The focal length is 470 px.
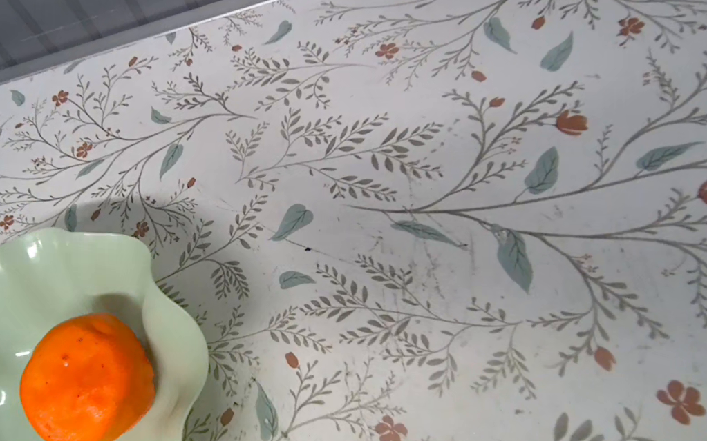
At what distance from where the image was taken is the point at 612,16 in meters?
0.355

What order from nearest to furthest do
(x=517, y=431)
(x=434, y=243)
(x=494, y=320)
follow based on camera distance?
(x=517, y=431) → (x=494, y=320) → (x=434, y=243)

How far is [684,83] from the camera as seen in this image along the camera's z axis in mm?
329

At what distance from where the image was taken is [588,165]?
31.2cm

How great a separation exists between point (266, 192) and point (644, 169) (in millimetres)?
214

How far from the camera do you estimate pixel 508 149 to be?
32.2cm

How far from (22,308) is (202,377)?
0.161 m

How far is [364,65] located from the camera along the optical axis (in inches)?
14.39

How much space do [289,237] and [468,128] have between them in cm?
13.1

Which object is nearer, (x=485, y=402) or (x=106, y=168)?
(x=485, y=402)

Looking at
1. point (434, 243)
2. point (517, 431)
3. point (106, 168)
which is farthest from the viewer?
point (106, 168)

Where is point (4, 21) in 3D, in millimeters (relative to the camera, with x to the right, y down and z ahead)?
(-358, -196, 417)

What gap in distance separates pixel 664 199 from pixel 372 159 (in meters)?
0.152

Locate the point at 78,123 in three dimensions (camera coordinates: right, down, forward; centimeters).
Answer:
(-24.8, -8.4, 37.9)

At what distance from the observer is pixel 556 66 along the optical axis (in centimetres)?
34.4

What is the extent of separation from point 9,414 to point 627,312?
0.369 m

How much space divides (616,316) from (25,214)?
41.1 cm

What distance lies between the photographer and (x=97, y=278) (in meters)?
0.267

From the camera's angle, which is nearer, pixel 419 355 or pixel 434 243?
pixel 419 355

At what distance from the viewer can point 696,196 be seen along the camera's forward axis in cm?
29.9

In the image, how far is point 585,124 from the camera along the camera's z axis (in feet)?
1.064

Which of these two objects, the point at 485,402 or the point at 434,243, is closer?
the point at 485,402

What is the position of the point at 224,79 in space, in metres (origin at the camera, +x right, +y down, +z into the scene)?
(-0.109, -0.109, 0.378)
